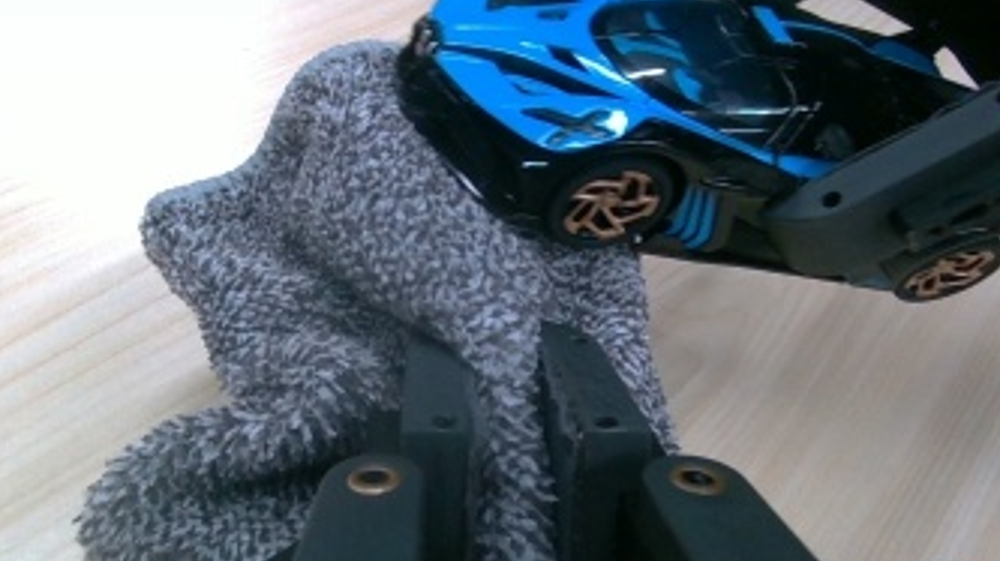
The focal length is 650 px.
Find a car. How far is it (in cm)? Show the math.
Position in the image: (653, 118)
Endpoints: (401, 78), (992, 171)
Size in pixels = sqrt((992 - 401)^2 + (171 - 78)^2) = 598 px
Real size ≈ 9.5 cm
Depth = focal length * real size / size in pixels = 650 * 9.5 / 598 = 10.3 cm
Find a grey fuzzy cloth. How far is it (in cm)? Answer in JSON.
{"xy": [331, 250], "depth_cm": 9.9}
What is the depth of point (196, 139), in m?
0.240
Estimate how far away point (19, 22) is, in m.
0.260
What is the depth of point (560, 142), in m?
0.104
